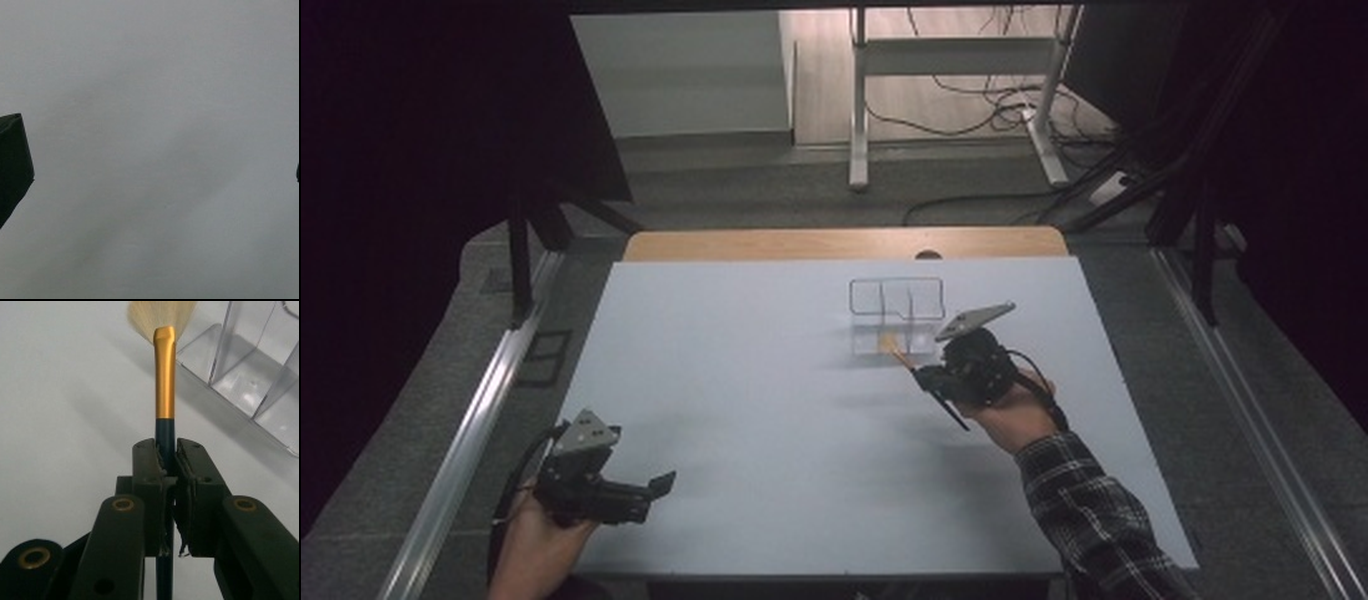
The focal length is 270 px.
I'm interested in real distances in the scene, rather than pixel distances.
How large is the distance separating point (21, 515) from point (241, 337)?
0.579ft

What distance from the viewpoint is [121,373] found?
0.221 metres

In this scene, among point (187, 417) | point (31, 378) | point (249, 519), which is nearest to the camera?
point (249, 519)

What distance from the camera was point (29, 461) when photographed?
19.2 cm

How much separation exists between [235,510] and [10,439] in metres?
0.183

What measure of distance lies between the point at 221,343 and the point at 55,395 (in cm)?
13.0

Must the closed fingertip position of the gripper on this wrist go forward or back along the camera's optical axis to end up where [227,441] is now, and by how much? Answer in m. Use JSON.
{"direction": "forward", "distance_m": 0.080}

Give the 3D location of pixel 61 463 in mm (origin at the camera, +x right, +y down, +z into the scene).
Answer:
(-62, 9, 190)

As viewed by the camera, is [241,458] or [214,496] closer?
[214,496]

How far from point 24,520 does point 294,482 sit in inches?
7.05

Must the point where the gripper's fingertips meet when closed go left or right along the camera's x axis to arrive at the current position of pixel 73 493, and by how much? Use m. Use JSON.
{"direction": "left", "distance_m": 0.056}

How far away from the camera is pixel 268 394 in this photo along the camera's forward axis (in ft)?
0.560

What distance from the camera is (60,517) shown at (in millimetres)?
175

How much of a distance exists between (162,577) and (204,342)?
0.638ft

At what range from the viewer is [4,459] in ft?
0.634

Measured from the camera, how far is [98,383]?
0.713 feet

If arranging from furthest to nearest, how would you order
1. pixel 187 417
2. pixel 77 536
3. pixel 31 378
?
pixel 31 378 > pixel 187 417 > pixel 77 536

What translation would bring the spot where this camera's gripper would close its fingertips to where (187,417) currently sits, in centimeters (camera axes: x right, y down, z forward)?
(2.3, -3.1, 8.9)

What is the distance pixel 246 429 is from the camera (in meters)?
0.197

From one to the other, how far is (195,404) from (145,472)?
0.135 m

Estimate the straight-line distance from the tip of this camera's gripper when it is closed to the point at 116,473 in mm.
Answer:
79

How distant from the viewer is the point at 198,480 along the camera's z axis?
7.7 cm

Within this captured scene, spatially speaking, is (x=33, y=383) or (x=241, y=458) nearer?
(x=241, y=458)

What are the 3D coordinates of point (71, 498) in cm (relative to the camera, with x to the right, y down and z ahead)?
(-5.2, 3.2, 18.0)

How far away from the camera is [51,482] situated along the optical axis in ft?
0.608

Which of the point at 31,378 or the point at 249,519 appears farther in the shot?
the point at 31,378

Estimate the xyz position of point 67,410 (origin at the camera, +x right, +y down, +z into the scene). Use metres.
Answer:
(-0.063, -0.031, 0.208)
